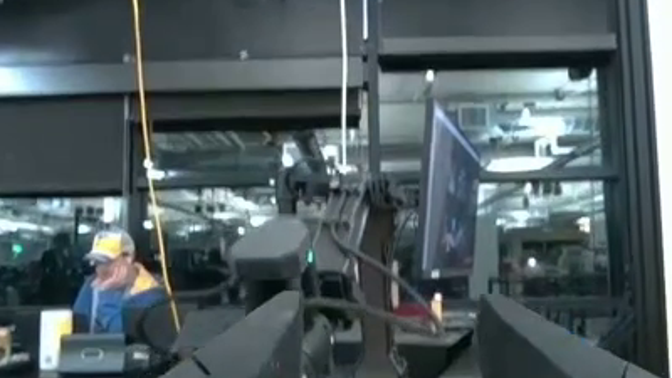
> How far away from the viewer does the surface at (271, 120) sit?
The surface at (271, 120) sits about 3.48 m away.
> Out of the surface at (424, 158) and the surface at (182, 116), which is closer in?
Pretty sure it's the surface at (424, 158).
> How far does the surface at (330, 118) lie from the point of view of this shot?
3.48 m.
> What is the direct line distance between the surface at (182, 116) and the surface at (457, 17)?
Best guess: 1.82 m.
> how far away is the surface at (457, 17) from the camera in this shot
Roughly 3.45 m.
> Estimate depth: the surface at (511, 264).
I'd say 3.68 m.
